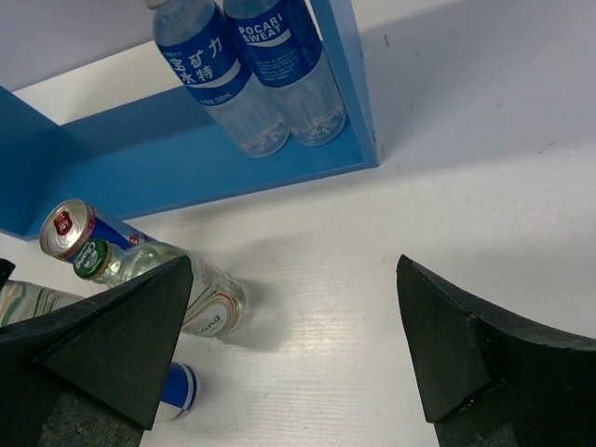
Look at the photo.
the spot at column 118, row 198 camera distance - 478 millimeters
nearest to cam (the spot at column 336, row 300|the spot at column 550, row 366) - the spot at column 550, row 366
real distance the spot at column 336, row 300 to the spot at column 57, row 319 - 275 millimeters
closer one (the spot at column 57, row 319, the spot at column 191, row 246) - the spot at column 57, row 319
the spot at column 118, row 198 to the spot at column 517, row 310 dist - 466 millimeters
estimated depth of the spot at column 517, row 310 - 288 millimeters
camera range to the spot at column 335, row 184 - 389 millimeters
